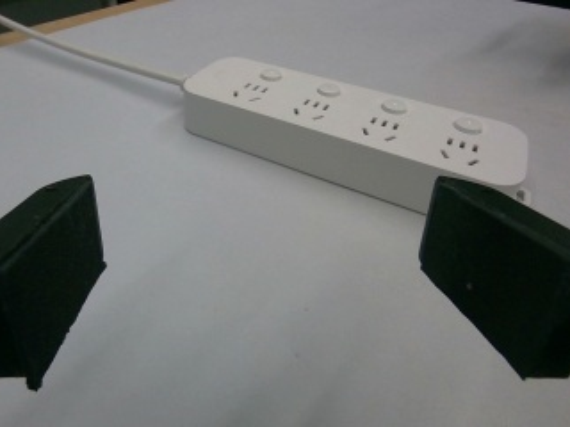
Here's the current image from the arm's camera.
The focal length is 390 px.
Query: Give an estimate of the overall length of the power strip at (376, 141). Answer in a sentence.
Result: At full length, the power strip at (376, 141) measures close to 19.2 cm.
Query: Range to the power strip at (376, 141)? Answer in a sentence.
Result: The power strip at (376, 141) is at a depth of 21.0 cm.
